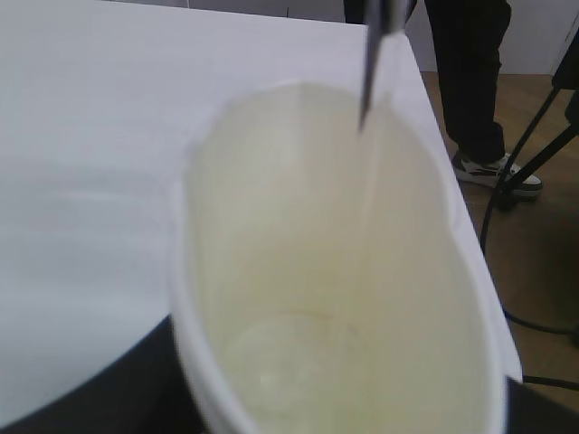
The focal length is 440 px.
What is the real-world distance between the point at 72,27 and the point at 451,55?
32.80 inches

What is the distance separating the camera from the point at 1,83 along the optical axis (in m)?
0.339

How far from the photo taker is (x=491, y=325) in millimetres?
203

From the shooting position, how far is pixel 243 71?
1.241ft

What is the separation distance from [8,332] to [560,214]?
4.368 ft

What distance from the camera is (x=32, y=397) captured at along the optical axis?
174mm

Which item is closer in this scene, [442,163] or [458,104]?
[442,163]

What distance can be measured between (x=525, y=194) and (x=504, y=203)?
64mm

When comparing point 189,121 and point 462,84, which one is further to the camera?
point 462,84

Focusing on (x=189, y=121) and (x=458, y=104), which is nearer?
(x=189, y=121)

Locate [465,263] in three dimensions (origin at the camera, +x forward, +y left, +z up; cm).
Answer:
(23.2, -9.1, -3.2)

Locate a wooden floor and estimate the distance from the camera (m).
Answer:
(534, 272), 1.067 m

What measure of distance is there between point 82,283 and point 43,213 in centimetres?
5.7

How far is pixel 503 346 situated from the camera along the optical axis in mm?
203

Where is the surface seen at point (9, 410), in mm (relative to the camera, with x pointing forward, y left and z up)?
(170, 107, -79)

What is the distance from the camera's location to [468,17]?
36.60 inches

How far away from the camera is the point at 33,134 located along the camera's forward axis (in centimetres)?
29.6

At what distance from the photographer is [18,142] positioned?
0.948ft
